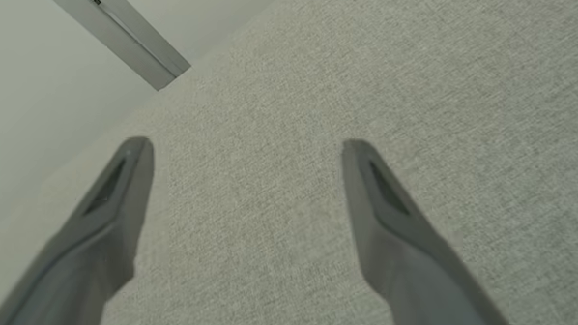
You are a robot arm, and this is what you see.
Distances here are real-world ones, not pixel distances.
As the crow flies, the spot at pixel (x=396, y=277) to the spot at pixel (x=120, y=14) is 27.0 inches.
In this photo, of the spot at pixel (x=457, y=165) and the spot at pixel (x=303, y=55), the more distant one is the spot at pixel (x=303, y=55).
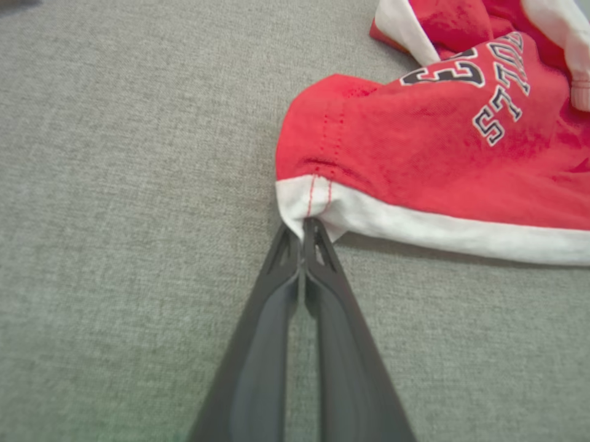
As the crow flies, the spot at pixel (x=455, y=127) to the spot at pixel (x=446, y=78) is 0.8 inches.
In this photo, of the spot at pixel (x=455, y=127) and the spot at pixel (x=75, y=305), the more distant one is the spot at pixel (x=455, y=127).
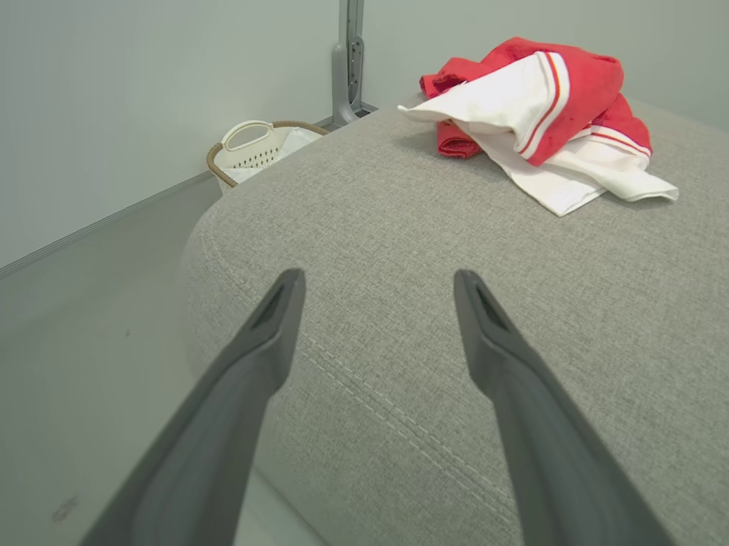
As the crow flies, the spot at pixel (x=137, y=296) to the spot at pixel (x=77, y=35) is 14.1 inches.
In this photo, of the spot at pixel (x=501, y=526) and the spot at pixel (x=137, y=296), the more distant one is the spot at pixel (x=137, y=296).
